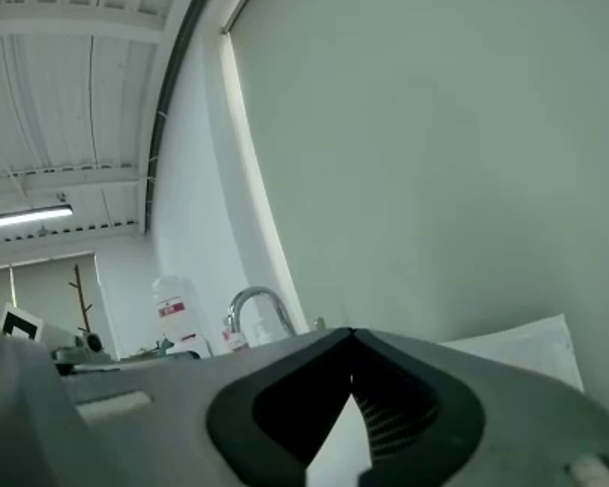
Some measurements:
> Under 100 millimeters from the camera, point <542, 147>? True or false?
False
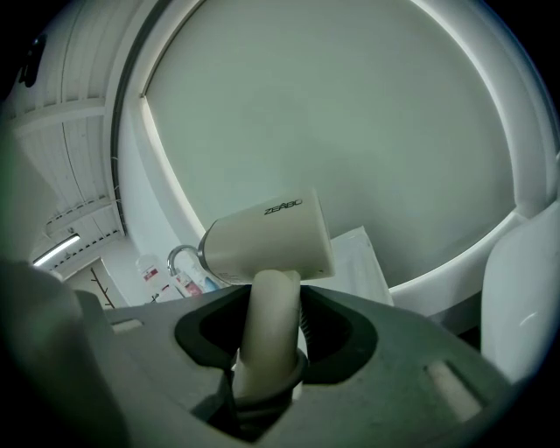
> Under 300 millimeters from the camera, point <165, 218>? True or false?
False
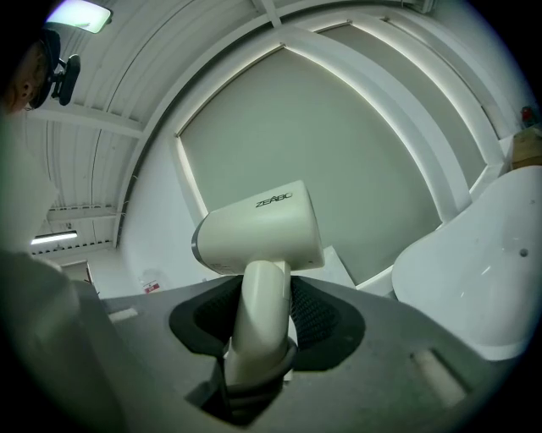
> Under 360 millimeters from the camera, point <372, 216>? True or false?
False
